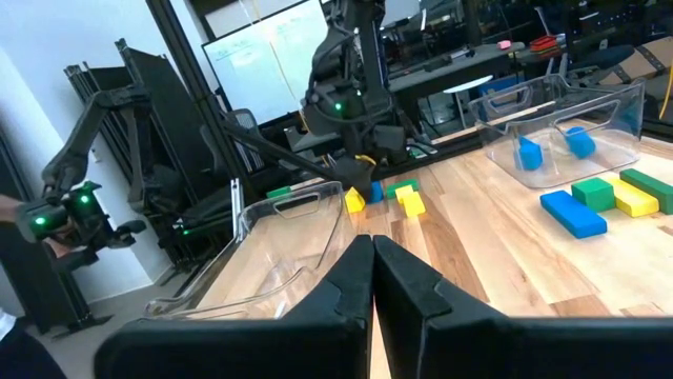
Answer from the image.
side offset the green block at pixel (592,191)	right by 0.27 m
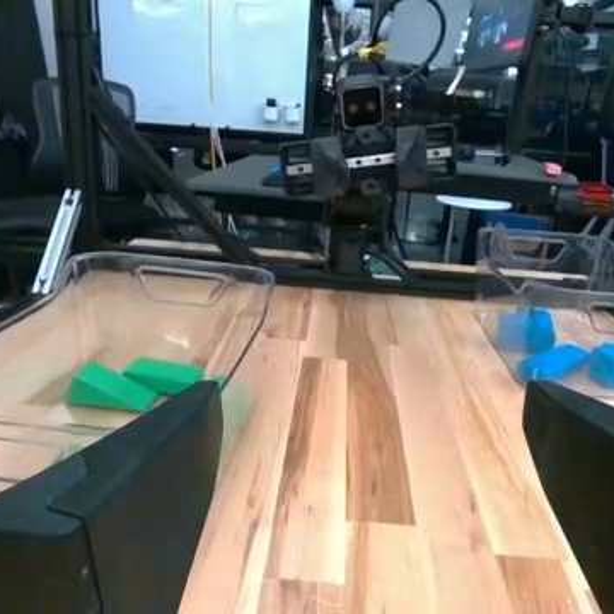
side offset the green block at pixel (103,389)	left by 0.19 m
